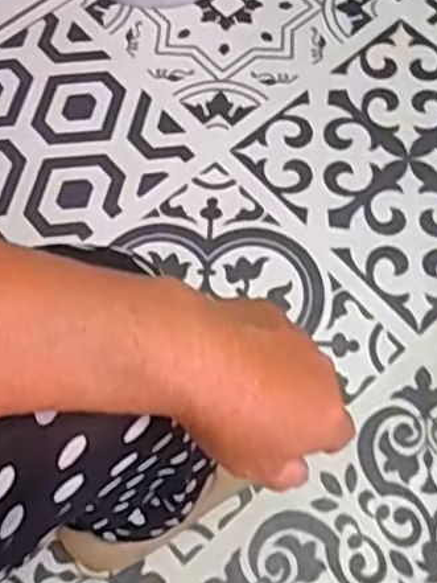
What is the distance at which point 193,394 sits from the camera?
33.0 cm

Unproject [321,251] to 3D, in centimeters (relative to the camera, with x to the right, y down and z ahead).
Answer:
(11.9, -5.0, 89.8)

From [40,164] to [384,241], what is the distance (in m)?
0.430

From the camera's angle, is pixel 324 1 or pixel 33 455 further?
pixel 324 1

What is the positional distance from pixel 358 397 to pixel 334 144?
0.306 metres

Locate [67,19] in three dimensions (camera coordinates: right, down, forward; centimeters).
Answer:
(-20.9, -37.7, 98.4)

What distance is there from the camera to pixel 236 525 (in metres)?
0.803

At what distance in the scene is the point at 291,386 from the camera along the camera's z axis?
1.187 ft

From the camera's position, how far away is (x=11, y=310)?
304 millimetres

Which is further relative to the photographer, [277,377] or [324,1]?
[324,1]

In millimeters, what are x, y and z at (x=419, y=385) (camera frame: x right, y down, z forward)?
(211, 93, 855)

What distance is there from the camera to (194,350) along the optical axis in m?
0.330

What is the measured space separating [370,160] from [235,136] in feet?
0.555

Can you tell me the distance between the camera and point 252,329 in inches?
14.12

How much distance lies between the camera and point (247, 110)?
0.955m

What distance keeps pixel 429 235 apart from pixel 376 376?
0.594 feet

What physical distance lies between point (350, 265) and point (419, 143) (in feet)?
0.623

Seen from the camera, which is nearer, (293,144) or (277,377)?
(277,377)

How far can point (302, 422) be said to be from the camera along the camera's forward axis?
36.6 cm

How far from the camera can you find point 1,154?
3.008ft

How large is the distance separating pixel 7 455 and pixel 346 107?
72.2 centimetres
